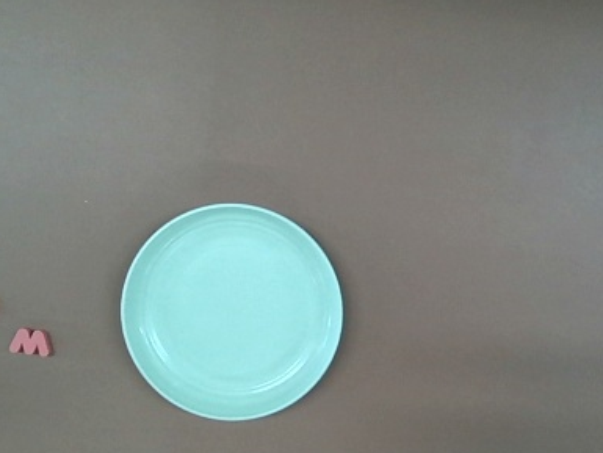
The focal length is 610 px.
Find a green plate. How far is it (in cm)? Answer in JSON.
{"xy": [232, 312], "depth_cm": 56.8}
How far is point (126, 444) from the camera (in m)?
0.584
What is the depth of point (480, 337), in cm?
58.6
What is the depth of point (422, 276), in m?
0.577
